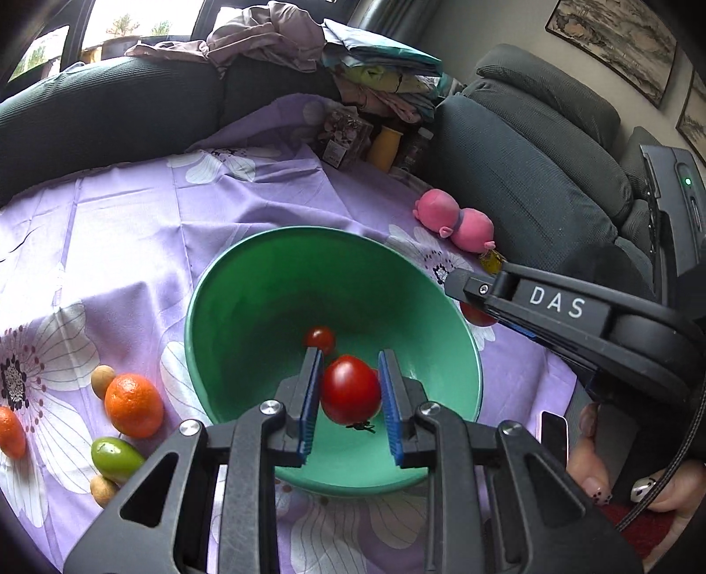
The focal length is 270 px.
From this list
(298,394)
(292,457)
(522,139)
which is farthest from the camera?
(522,139)

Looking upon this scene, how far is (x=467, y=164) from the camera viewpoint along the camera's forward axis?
0.604 m

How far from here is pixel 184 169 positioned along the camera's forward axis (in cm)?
34.1

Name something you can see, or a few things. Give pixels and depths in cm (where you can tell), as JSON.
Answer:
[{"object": "green fruit", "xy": [116, 458]}, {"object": "small red tomato", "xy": [351, 389], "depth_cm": 10.6}, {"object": "green bowl", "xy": [221, 309], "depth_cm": 18.0}]

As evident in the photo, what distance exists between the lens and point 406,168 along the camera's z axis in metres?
0.652

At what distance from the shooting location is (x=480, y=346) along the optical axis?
0.334 metres

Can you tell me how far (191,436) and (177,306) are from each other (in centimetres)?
17.7

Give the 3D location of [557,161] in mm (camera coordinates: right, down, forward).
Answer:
(598, -374, 560)

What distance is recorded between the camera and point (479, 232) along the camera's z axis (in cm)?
48.5

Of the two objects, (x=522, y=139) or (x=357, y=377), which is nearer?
(x=357, y=377)

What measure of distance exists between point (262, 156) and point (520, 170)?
24.14 inches

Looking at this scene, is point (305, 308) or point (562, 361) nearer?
point (305, 308)

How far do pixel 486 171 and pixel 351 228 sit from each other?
1.535ft

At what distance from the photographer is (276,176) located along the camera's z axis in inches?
15.50

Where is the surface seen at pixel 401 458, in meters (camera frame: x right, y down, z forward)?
(0.014, 0.049, 0.067)

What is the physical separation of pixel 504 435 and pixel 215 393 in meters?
0.140

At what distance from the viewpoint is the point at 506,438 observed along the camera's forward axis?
6.1 cm

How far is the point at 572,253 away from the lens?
43.5 centimetres
